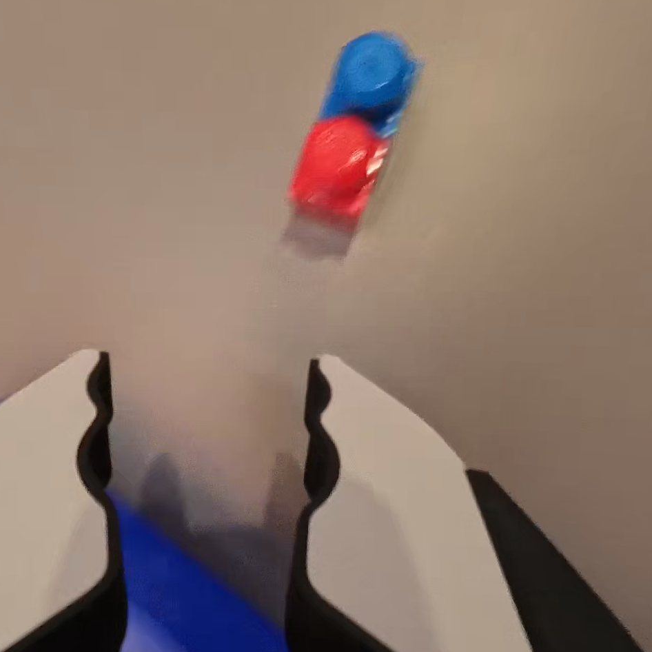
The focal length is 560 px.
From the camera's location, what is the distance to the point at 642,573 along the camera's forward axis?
0.272 metres

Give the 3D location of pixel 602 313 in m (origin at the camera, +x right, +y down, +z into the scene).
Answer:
(0.116, -0.002, 0.278)

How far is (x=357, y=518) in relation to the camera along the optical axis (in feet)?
0.268

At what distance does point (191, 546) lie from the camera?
0.271 meters

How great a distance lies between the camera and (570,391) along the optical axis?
0.276 m

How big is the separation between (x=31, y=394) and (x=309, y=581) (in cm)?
6.4

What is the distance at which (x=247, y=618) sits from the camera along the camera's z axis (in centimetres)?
24.5

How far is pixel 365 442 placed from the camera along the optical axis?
9.9 centimetres

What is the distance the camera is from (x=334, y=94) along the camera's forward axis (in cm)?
23.3

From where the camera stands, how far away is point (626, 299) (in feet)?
0.913

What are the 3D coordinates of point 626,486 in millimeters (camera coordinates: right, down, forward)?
(129, 75, 274)

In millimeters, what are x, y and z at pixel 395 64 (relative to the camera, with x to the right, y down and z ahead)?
(20, -92, 225)

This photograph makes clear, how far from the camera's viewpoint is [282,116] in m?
0.282
